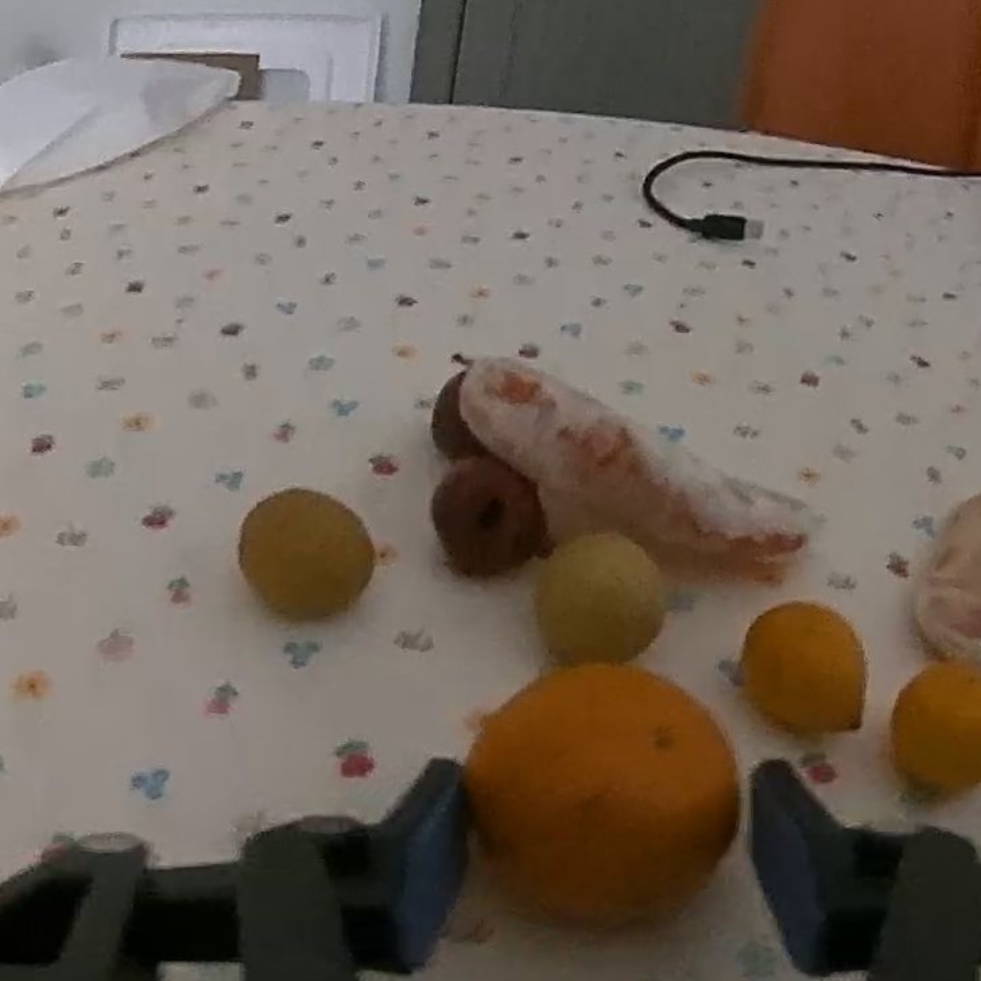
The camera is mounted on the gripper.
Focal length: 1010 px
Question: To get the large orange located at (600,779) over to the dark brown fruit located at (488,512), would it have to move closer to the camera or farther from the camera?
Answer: Farther.

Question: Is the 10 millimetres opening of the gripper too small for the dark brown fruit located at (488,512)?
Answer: Yep.

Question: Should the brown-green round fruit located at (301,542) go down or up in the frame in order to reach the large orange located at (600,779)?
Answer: Down.

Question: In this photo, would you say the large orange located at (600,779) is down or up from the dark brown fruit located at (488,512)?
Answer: Down.

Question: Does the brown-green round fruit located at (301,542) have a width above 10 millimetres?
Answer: Yep.

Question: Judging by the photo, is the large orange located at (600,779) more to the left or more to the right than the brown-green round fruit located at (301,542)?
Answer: Right.

